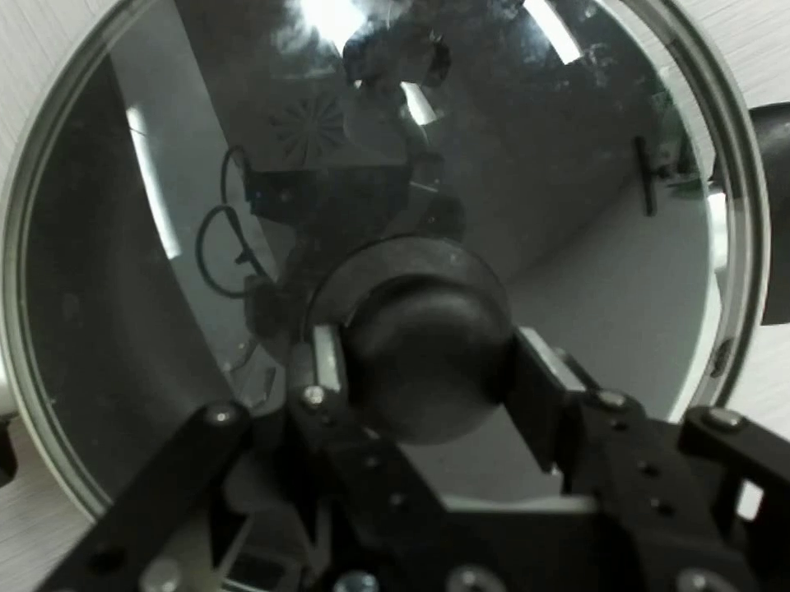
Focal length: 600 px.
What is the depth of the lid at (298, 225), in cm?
19.7
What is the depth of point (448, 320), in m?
0.15
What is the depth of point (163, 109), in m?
0.19
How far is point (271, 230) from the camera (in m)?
0.20
